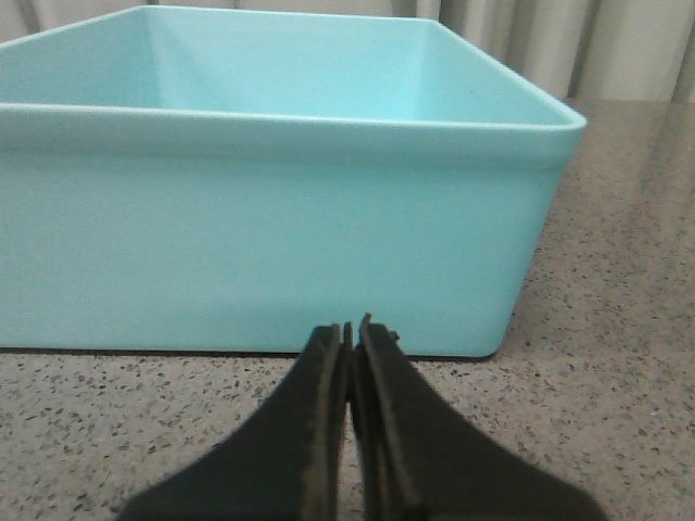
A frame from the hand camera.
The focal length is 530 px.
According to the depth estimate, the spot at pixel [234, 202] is 17.8 centimetres from the camera.
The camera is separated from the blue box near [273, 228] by 18.4 centimetres.
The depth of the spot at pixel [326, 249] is 18.9 centimetres.
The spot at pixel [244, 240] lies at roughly 18.6 centimetres from the camera.
